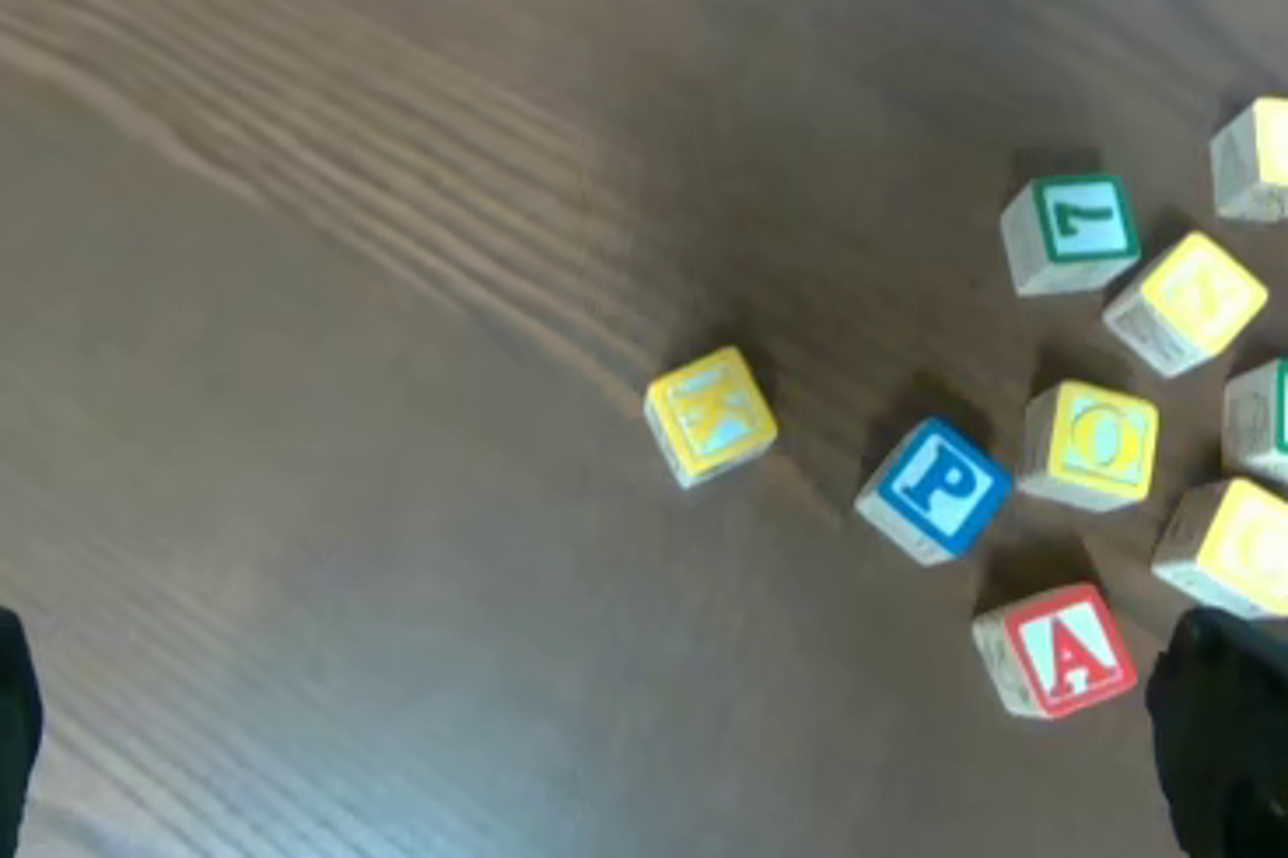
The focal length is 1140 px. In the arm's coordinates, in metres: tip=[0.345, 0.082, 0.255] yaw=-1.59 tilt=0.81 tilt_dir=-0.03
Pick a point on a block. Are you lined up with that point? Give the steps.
Block: at (1195, 295)
Going straight down, the gripper lands at: (566, 685)
Offset right in the image ≈ 0.192 m
Offset up in the image ≈ 0.115 m
Image right, in the arm's axes = (cos(yaw), sin(yaw)) = (cos(-1.59), sin(-1.59)) = (-0.019, -1.000)
Image up, in the arm's axes = (-sin(yaw), cos(yaw)) = (1.000, -0.019)
Move = offset right × image right + offset up × image up = 0.192 × (-0.019, -1.000) + 0.115 × (1.000, -0.019) = (0.111, -0.194) m
New position = tip + move = (0.345, 0.082) + (0.111, -0.194) = (0.456, -0.112) m
Distance to move = √(0.111² + (-0.194)²) = 0.224 m
Lined up (within 0.02 m)? 0.224 ≥ 0.02, so no
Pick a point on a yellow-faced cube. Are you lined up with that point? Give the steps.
Yellow-faced cube: at (712, 425)
Going straight down, the gripper lands at: (566, 685)
Offset right in the image ≈ 0.042 m
Offset up in the image ≈ 0.073 m
Image right, in the arm's axes = (cos(yaw), sin(yaw)) = (cos(-1.59), sin(-1.59)) = (-0.019, -1.000)
Image up, in the arm's axes = (-sin(yaw), cos(yaw)) = (1.000, -0.019)
Move = offset right × image right + offset up × image up = 0.042 × (-0.019, -1.000) + 0.073 × (1.000, -0.019) = (0.072, -0.043) m
New position = tip + move = (0.345, 0.082) + (0.072, -0.043) = (0.417, 0.039) m
Distance to move = √(0.072² + (-0.043)²) = 0.084 m
Lined up (within 0.02 m)? 0.084 ≥ 0.02, so no
